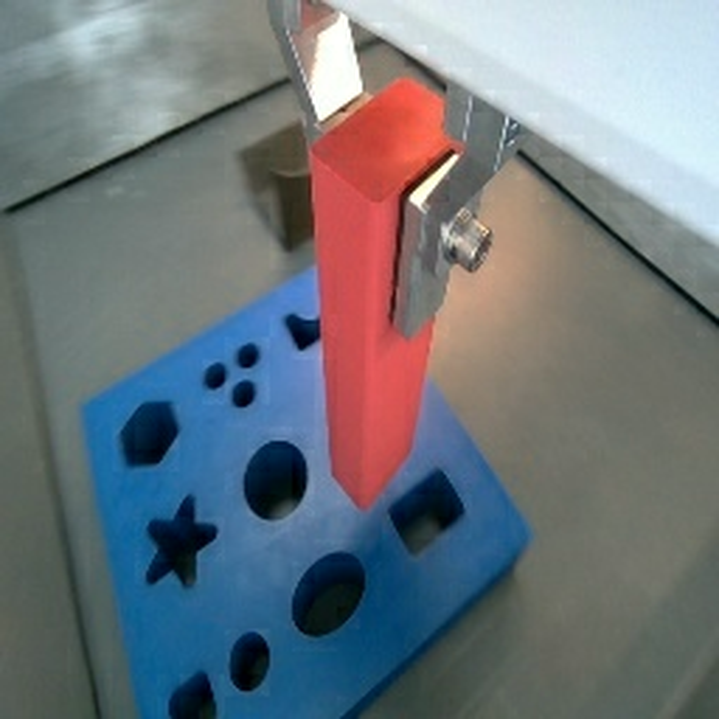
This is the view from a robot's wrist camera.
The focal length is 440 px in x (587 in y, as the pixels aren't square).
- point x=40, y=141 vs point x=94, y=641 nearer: point x=94, y=641
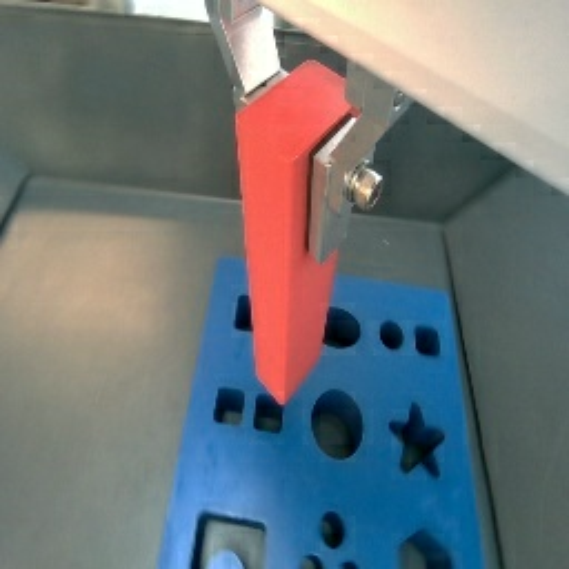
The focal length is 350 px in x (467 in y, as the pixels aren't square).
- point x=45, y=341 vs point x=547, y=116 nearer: point x=547, y=116
